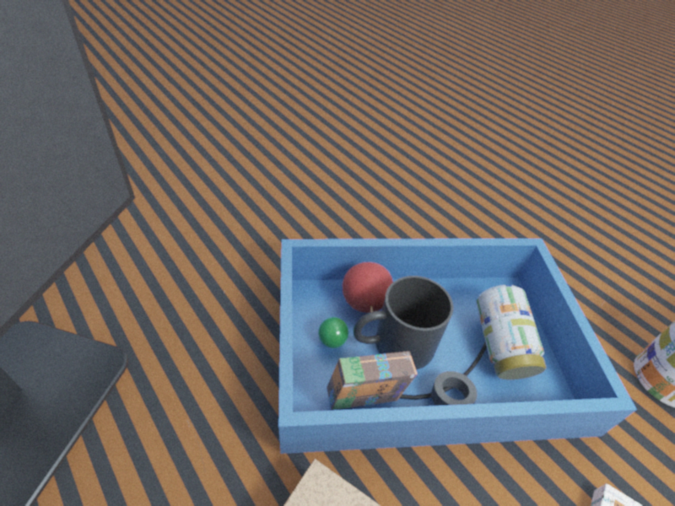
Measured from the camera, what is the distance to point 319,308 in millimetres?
622

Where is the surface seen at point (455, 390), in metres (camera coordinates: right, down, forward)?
(0.147, 0.172, 0.550)

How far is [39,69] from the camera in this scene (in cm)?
41.4

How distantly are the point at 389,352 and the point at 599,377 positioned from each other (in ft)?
0.795

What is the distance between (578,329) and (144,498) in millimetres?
527

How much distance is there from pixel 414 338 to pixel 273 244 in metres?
0.295

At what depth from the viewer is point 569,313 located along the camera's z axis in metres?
0.562

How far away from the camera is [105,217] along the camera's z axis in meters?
0.556

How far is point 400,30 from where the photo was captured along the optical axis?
1383 mm

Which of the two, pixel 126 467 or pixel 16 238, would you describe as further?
pixel 126 467

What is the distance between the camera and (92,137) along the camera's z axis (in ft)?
1.643

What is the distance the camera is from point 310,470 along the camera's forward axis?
1.410ft

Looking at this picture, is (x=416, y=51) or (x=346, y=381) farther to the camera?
(x=416, y=51)

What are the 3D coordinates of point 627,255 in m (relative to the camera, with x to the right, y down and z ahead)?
(0.491, 0.005, 0.746)

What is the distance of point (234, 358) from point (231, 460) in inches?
4.91

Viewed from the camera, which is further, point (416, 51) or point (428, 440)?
point (416, 51)

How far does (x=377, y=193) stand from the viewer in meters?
0.814
